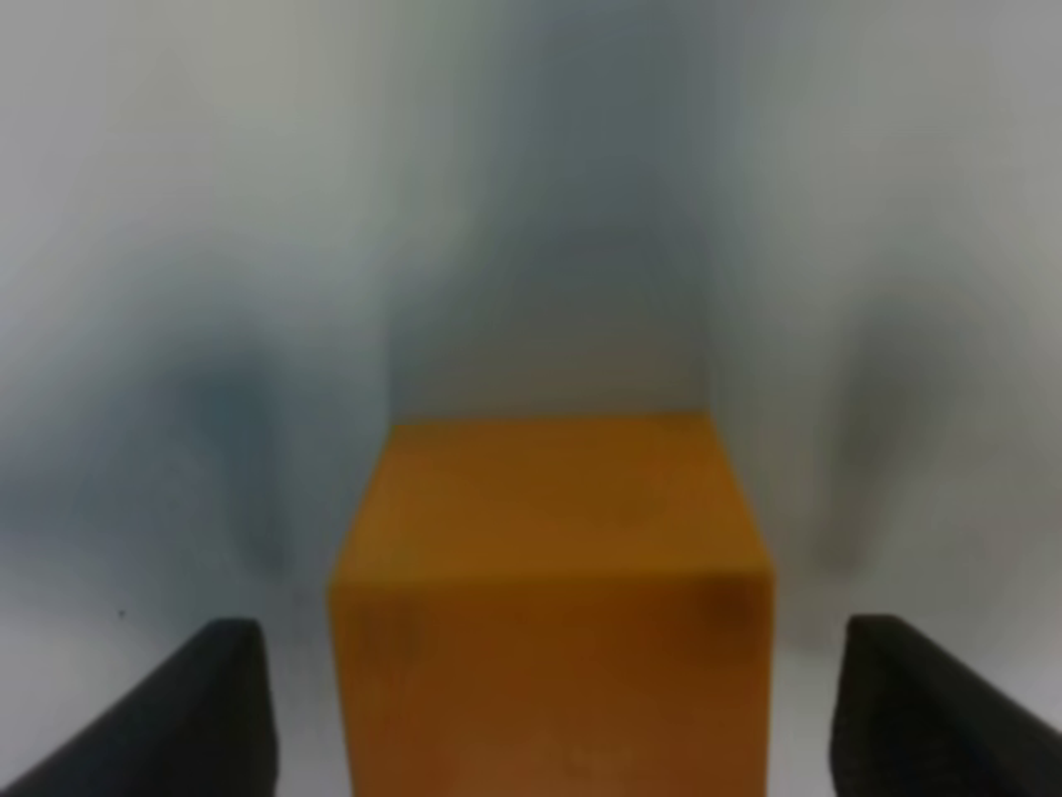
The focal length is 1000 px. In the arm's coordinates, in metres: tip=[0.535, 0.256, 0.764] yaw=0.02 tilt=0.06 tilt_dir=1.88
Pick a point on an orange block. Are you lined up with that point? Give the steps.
Orange block: at (551, 593)
Where the gripper would land: (567, 650)
Error right in the picture ≈ -0.003 m
Error up in the picture ≈ 0.018 m
Picture right, in the arm's axes = (cos(yaw), sin(yaw)) = (cos(0.02), sin(0.02)) = (1.000, 0.020)
Picture up, in the arm's axes = (-sin(yaw), cos(yaw)) = (-0.020, 1.000)
Move = error right · picture right + error up · picture up = -0.003 · (1.000, 0.020) + 0.018 · (-0.020, 1.000) = (-0.003, 0.018) m
New position = tip + move = (0.535, 0.256) + (-0.003, 0.018) = (0.532, 0.274) m
Length of the move = √((-0.003)² + 0.018²) = 0.018 m
Lined up (within 0.02 m)? 0.018 < 0.02, so yes
